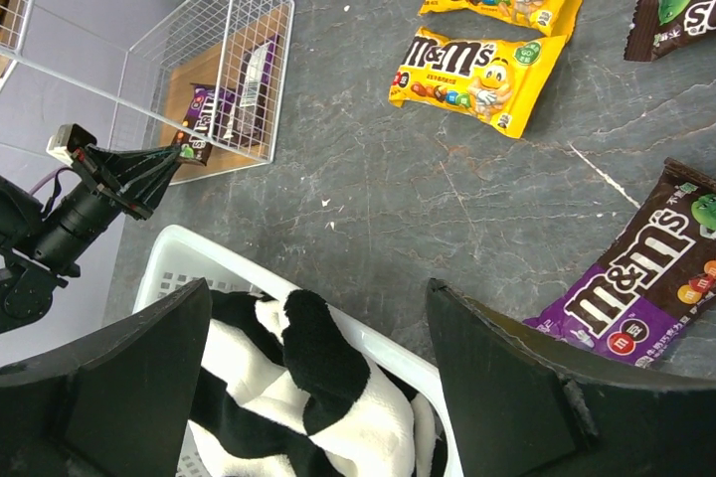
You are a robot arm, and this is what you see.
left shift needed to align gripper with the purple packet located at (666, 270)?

No.

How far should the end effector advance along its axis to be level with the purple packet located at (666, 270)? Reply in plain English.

Along where the gripper points, the separation between its tips and the purple packet located at (666, 270) is 3.6 centimetres.

